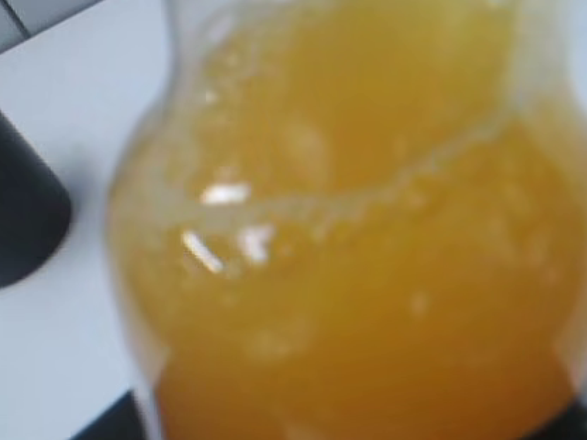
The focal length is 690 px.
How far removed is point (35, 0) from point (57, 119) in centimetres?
10.2

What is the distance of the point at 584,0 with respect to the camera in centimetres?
28.7

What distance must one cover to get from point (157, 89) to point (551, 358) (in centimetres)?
22.0

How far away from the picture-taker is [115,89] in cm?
34.7

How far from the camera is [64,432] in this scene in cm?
22.8

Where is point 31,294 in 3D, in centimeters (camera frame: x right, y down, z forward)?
(-9.9, 2.8, 27.3)

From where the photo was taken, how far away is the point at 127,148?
314 mm

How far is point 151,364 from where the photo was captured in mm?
241

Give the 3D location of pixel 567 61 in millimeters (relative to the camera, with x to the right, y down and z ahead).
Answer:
(108, -63, 268)

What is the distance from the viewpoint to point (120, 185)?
300 millimetres

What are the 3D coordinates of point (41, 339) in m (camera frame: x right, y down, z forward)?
(-0.089, 0.042, 0.257)

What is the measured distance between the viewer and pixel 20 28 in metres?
0.41

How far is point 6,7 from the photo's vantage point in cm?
40.5

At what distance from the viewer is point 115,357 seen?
242 millimetres

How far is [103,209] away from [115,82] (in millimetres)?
87
